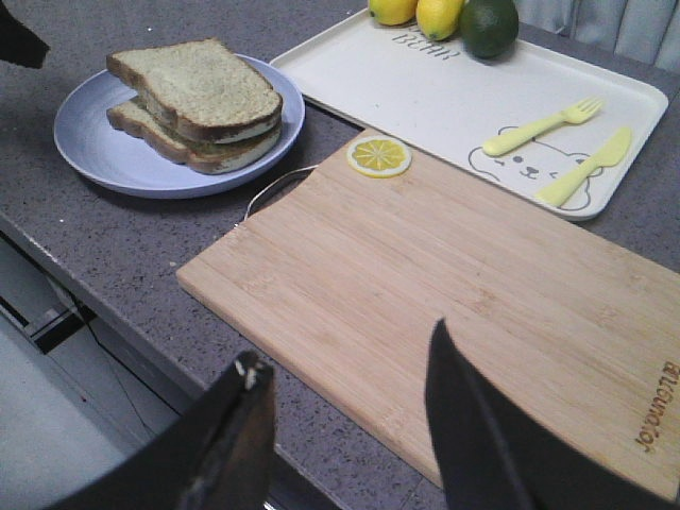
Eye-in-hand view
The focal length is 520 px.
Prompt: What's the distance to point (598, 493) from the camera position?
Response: Roughly 6.2 cm

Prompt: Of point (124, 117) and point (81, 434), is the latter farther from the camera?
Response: Yes

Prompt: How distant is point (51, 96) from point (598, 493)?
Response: Roughly 61.8 cm

